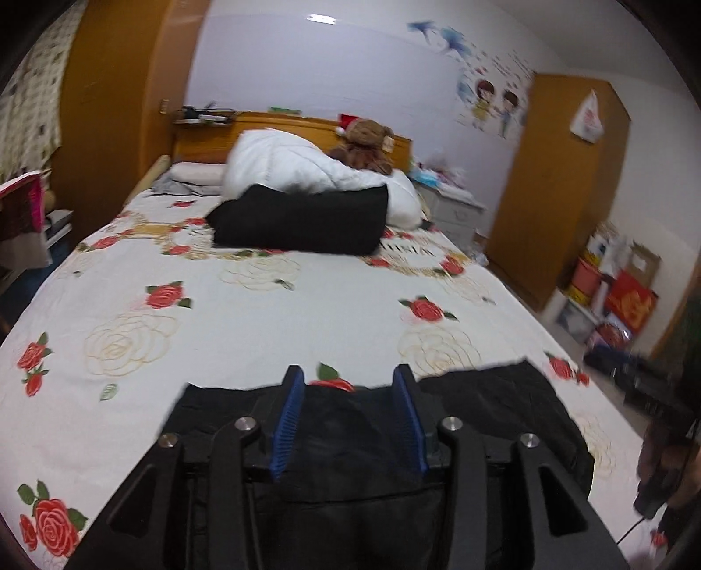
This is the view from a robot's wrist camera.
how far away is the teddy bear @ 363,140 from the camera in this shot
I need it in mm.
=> 1260
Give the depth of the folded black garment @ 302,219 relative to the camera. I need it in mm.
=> 723
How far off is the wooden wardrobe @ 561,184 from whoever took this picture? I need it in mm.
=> 1319
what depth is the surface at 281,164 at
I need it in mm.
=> 915
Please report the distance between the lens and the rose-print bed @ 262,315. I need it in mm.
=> 483
